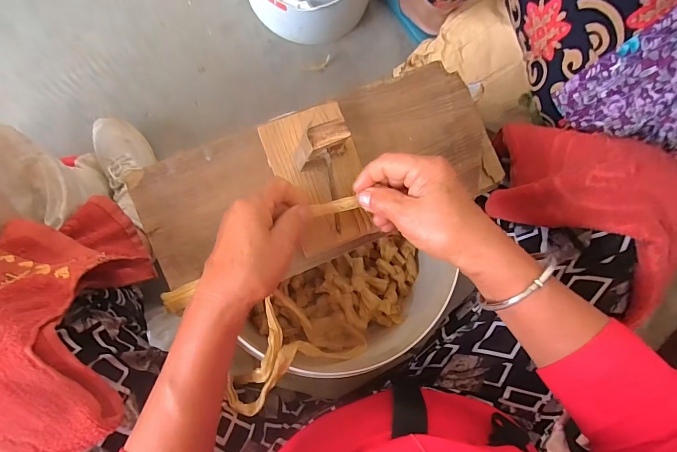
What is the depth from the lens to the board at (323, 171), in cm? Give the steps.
Opposite edges: (151, 245), (483, 123)
Real size across the view ≈ 37.9 cm
Size in pixels = √((483 - 151)² + (245 - 123)²) = 354 px
Focal length ≈ 380 px
Depth = focal length × real size / size in pixels = 380 × 37.9 / 354 = 40.7 cm
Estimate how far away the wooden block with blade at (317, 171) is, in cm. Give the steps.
Opposite edges: (296, 112), (345, 244)
Real size across the view ≈ 12.8 cm
Size in pixels = √((345 - 296)² + (244 - 112)²) = 141 px
Depth = focal length × real size / size in pixels = 380 × 12.8 / 141 = 34.5 cm
